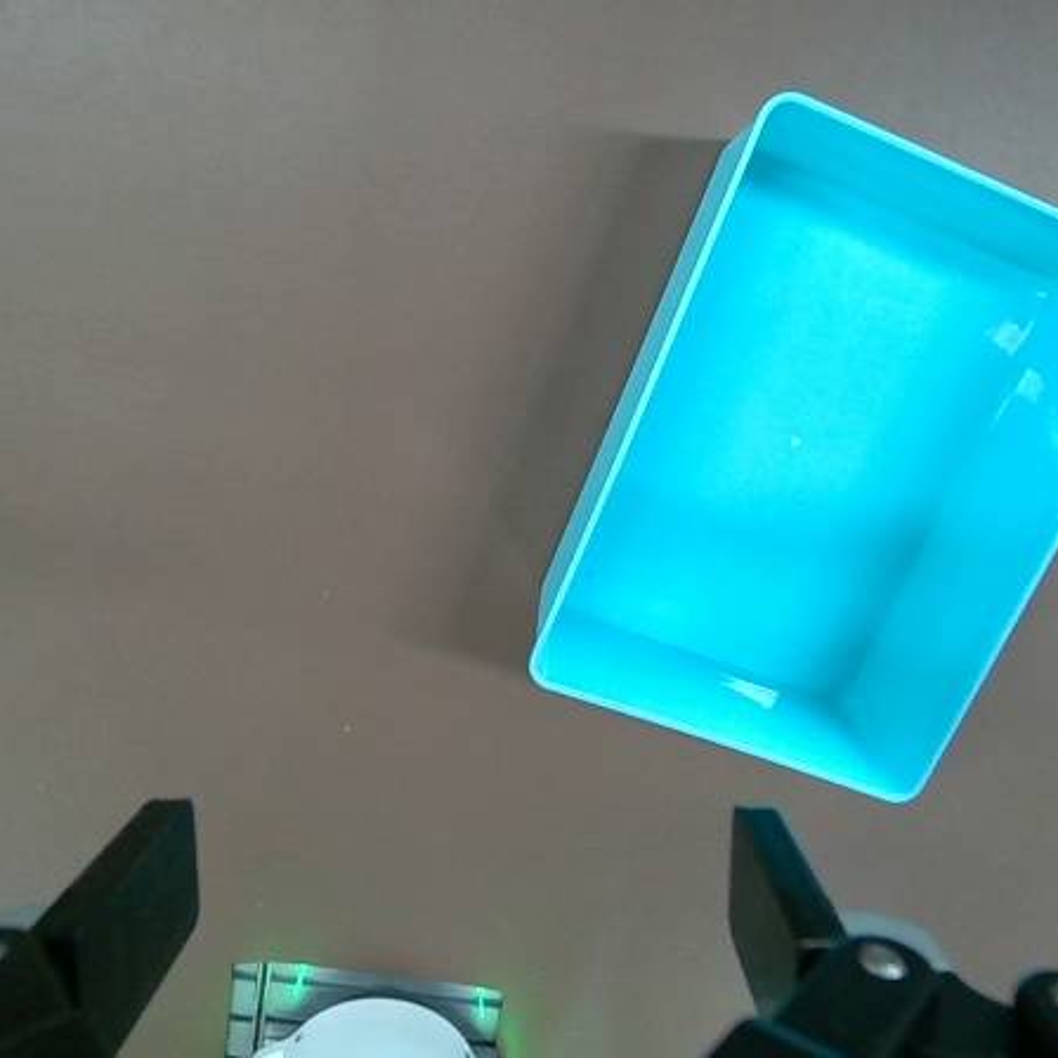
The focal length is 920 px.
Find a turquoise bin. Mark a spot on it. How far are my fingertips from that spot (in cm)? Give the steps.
Where the fingertips would meet: at (472, 827), depth ≈ 16.4 cm
Turquoise bin: at (896, 367), depth ≈ 55.1 cm
Ahead = object depth − fingertip depth = 55.1 − 16.4 = 38.7 cm
Right of the fingertips ≈ 23.1 cm
Down from the fingertips ≈ -13.7 cm
Straight-line distance = √(ahead² + right² + down²) = √(38.7² + 23.1² + (-13.7)²) = 47.1 cm
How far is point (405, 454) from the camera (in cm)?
55.7
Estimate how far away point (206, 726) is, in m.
0.601
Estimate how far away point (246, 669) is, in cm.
59.1
